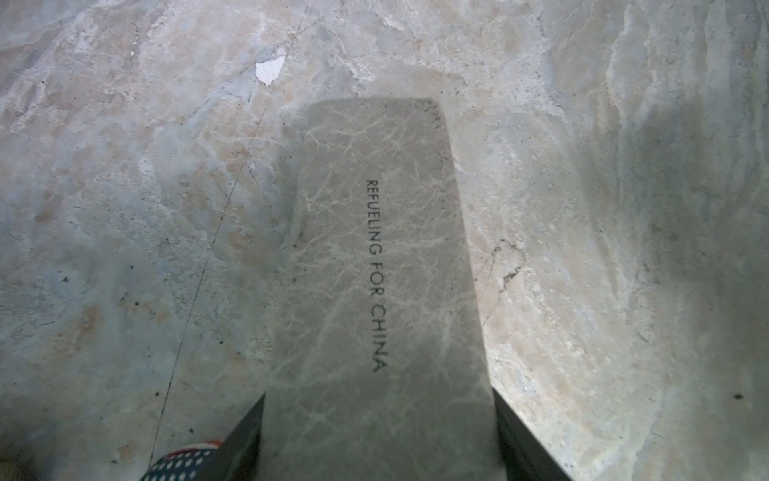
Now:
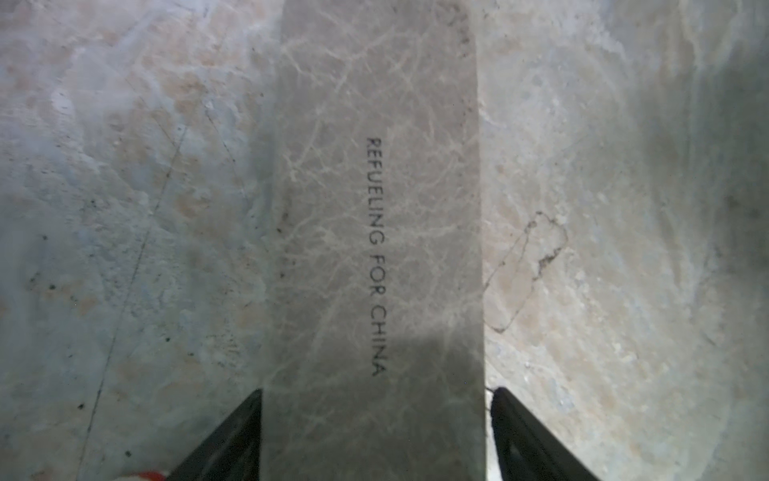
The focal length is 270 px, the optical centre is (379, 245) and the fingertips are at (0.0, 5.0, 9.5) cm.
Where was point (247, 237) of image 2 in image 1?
[280, 263]
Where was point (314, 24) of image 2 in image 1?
[330, 118]
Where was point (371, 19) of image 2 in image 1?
[369, 112]
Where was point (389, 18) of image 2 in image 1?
[382, 111]
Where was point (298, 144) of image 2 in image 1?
[315, 186]
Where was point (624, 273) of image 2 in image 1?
[571, 285]
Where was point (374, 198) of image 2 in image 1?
[373, 220]
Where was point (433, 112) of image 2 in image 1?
[417, 162]
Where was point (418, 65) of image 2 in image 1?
[403, 135]
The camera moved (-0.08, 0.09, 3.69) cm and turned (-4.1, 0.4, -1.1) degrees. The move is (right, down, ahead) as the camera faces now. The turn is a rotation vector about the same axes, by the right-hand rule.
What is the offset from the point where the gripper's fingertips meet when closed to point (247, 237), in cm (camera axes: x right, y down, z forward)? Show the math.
Same point in image 1: (280, 263)
Lens distortion: small
Corrected for the turn = (280, 263) rotated by (4.1, -0.4, 1.1) degrees = (278, 242)
Shift in x = 278 - 247 = 31 px
Pixels from centre = 278 - 379 = -101 px
Depth = (focal length * move right - pixels from centre * move ahead) / shift = (270 * (-0.08) - (-101) * 3.69) / 31 = (-21.6 - (-372.69)) / 31 = 351.09 / 31 = 11.3 cm
Right of the camera = (x - centre x) * depth / focal length = (247 - 379) * 11.3 / 270 = -5.5 cm
Down from the camera = (y - centre y) * depth / focal length = (237 - 245) * 11.3 / 270 = -0.3 cm
From the fingertips = (right, down, depth) - fingertips = (-5.5, -0.3, 11.3) - (0.0, 5.0, 9.5) = (-5.5, -5.3, 1.8) cm
Between the fingers? no
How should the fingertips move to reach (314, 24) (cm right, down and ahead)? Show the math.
Same point in image 1: (330, 118)
Lens distortion: small
Corrected for the turn = (330, 118) rotated by (4.1, -0.4, 1.1) degrees = (329, 92)
Shift in y = 92 - 24 = 68 px
Pixels from centre = 92 - 245 = -153 px
Depth = (focal length * move down - pixels from centre * move ahead) / shift = (270 * 0.09 - (-153) * 3.69) / 68 = (24.3 - (-564.57)) / 68 = 588.87 / 68 = 8.7 cm
Right of the camera ≈ -2.1 cm
Down from the camera ≈ -6.7 cm
From the fingertips = (right, down, depth) - fingertips = (-2.1, -6.7, 8.7) - (0.0, 5.0, 9.5) = (-2.1, -11.7, -0.8) cm
Between the fingers? no
